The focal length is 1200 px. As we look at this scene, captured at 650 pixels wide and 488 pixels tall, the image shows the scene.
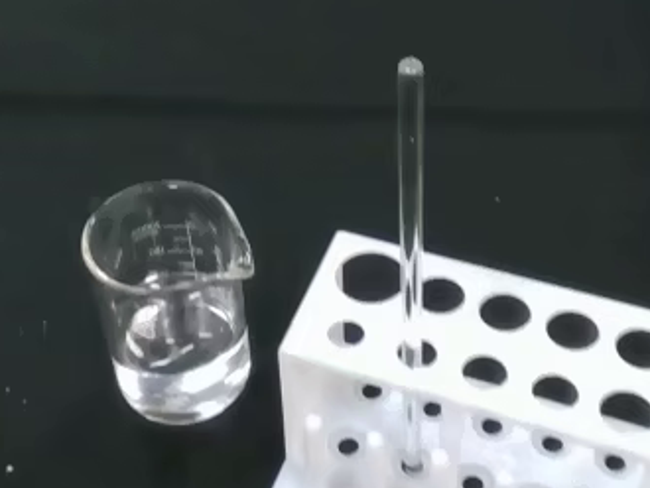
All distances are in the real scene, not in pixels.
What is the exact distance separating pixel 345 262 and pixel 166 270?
0.09 meters

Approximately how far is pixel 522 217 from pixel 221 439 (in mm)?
209

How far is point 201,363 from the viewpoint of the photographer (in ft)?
1.81

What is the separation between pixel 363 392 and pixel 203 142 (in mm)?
199

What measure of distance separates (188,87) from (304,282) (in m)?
0.17

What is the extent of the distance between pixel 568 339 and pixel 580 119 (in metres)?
0.23

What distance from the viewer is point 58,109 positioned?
72.8 centimetres

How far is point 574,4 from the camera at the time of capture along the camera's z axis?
2.580 feet

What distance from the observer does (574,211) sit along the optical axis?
66.0cm

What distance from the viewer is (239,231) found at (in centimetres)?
52.2

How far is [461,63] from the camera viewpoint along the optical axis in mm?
748

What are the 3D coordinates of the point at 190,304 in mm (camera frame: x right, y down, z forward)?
(-58, 26, 521)

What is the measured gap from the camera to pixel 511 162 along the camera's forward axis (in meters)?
0.69

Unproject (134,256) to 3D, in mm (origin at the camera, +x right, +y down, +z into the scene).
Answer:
(-89, 6, 565)

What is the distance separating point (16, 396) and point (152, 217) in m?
0.11

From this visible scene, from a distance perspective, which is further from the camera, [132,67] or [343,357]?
[132,67]

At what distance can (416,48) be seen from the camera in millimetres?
760

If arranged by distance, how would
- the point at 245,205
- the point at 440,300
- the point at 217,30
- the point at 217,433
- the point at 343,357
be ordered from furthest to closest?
1. the point at 217,30
2. the point at 245,205
3. the point at 217,433
4. the point at 440,300
5. the point at 343,357

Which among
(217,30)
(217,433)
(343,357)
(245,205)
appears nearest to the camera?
(343,357)

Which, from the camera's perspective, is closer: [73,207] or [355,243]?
[355,243]

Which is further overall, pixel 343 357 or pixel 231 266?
pixel 231 266

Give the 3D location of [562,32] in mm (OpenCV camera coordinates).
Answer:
(153, -137, 767)

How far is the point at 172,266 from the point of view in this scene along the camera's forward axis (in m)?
0.58
